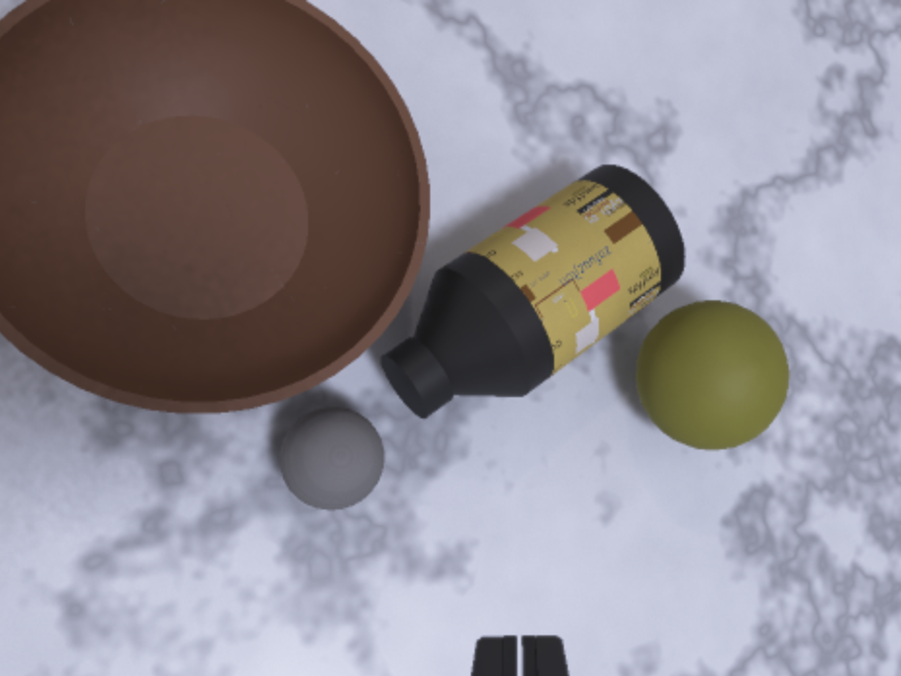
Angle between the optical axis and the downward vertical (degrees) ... 19°
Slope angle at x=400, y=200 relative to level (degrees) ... 60°
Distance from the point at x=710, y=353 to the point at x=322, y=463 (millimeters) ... 160 millimetres
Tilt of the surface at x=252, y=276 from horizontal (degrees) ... 0°
